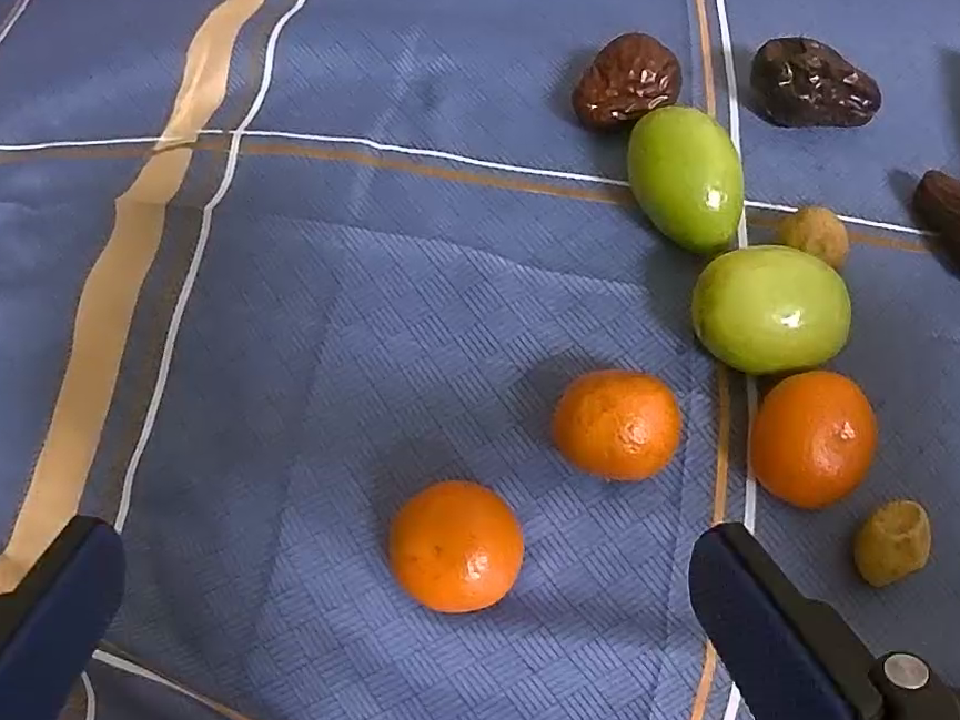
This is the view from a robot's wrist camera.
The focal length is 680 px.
Query: If a tape measure were stretched from the small tan fruit at <891, 545> to the orange at <454, 535>, which way would it unroll in the image, left or right?
Result: left
Query: Which would be the incorrect pick if the instruction was 'take the one on the left in this view', the orange at <454, 535> or the small tan fruit at <891, 545>?
Result: the small tan fruit
